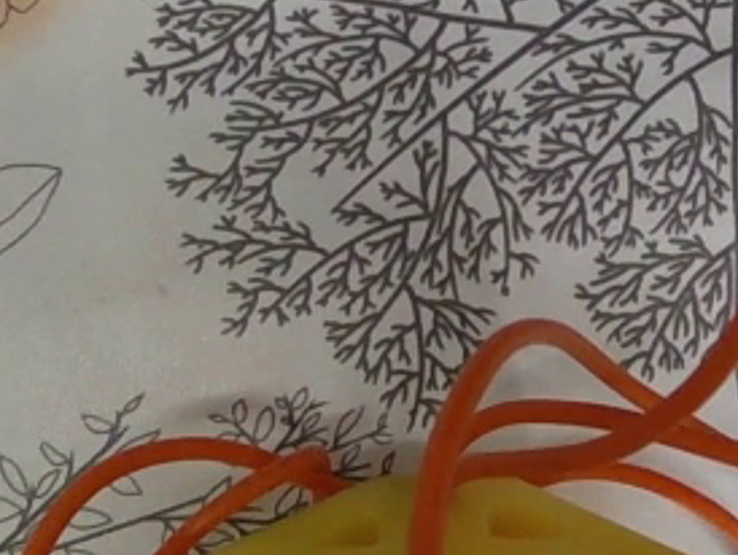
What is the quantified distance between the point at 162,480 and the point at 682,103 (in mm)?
60

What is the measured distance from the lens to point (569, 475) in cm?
9.9

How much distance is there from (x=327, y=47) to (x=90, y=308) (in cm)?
3.3

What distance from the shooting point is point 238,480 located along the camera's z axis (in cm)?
10.1

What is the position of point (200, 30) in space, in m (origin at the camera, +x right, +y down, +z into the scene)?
(-0.016, -0.024, 0.100)

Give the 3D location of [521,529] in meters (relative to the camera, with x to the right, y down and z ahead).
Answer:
(0.012, 0.019, 0.084)

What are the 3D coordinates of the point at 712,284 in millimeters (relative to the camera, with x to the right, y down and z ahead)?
(32, 1, 99)

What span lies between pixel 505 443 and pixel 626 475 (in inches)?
0.45

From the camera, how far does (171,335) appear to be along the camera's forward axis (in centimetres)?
10.1

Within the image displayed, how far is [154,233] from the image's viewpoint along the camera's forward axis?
10.1 cm

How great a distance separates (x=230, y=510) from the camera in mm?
101

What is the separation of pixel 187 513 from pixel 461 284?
0.033 meters

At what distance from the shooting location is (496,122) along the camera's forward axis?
0.099m

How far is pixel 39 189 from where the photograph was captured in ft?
0.331

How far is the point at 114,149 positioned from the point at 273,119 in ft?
0.051

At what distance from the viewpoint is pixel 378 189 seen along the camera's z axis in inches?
3.92

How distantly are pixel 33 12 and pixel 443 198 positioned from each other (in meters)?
0.043

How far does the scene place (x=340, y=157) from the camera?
10.0cm
